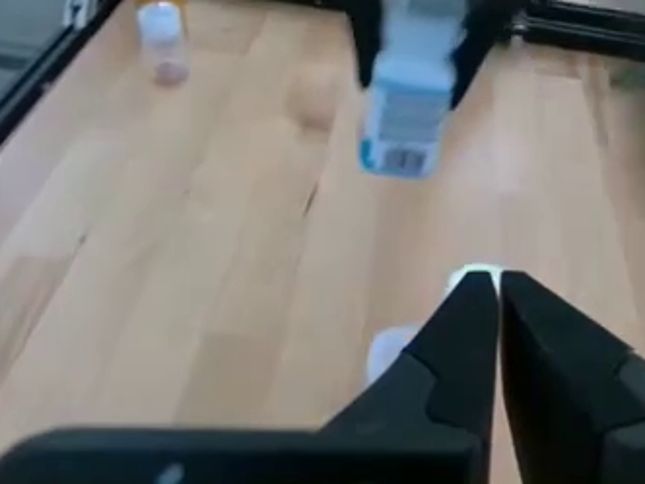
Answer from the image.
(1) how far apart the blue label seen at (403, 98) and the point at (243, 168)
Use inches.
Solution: 9.9 in
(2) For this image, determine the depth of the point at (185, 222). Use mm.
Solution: 461 mm
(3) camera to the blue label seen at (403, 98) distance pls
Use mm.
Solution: 267 mm
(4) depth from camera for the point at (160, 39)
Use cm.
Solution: 54.3 cm
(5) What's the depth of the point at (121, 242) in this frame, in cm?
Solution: 44.7 cm
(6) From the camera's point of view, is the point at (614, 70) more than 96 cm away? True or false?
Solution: false
